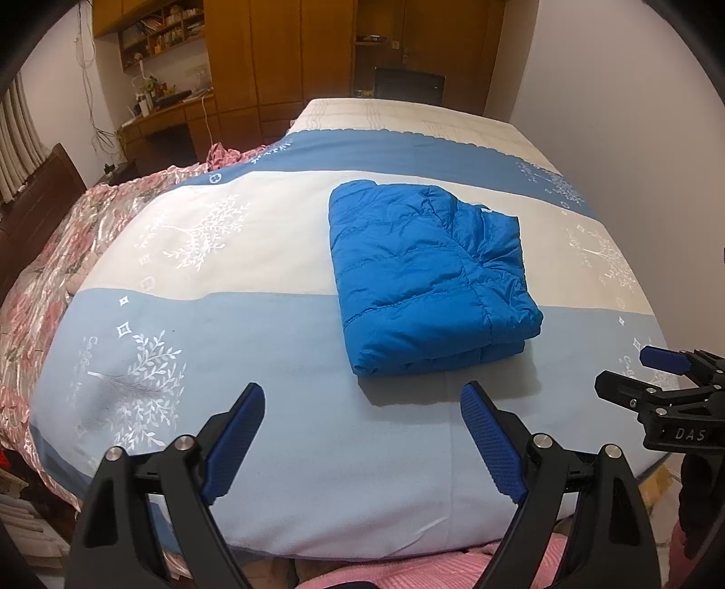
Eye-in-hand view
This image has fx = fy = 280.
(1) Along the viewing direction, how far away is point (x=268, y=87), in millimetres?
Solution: It's 1514 mm away.
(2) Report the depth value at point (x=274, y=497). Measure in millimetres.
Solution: The depth is 228 mm.
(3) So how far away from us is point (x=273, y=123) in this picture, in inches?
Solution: Depth: 69.9 in.
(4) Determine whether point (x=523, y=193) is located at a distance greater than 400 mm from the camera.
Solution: yes
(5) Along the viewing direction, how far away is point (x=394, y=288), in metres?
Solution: Looks like 0.274 m.
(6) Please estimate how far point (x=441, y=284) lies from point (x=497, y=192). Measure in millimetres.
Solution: Looks like 464 mm.
